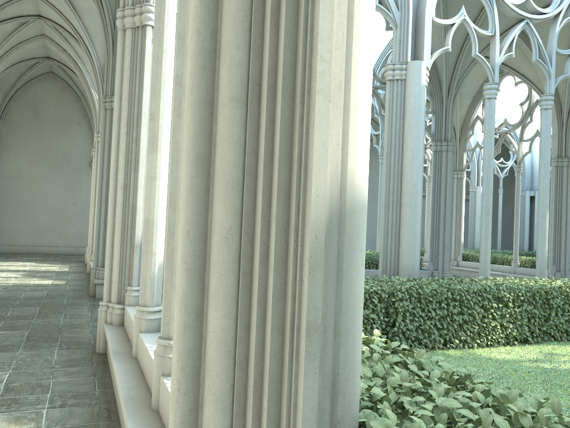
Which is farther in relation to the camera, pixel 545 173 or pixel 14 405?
pixel 545 173

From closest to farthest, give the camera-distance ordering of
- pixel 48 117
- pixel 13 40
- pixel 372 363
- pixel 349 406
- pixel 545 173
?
pixel 349 406 < pixel 372 363 < pixel 545 173 < pixel 13 40 < pixel 48 117

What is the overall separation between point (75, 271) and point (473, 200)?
1872cm

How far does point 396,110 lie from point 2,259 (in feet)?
51.8

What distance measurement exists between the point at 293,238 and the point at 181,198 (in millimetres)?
419

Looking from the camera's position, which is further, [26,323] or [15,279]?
[15,279]

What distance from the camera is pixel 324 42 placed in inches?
55.5

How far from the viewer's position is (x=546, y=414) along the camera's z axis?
69.9 inches

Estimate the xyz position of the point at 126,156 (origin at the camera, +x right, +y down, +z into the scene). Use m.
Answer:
(-1.85, -0.67, 5.77)

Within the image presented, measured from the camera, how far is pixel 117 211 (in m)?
5.78

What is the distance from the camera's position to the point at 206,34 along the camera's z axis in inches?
61.9

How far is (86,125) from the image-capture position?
21.8 meters

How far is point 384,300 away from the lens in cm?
601

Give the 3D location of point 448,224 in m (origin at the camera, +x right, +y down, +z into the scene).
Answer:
(4.36, 0.29, 13.18)

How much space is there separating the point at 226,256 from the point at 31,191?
72.6 feet

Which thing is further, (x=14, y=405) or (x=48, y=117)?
(x=48, y=117)

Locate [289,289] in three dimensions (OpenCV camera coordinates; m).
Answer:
(0.01, 0.22, 1.42)

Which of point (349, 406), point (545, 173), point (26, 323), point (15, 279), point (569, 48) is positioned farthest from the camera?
point (569, 48)

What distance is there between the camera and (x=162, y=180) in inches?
174

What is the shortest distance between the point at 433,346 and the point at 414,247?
1.42 m

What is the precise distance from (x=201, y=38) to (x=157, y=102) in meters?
2.98

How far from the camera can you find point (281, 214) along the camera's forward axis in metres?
1.44

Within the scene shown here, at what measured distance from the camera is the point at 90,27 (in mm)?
13566
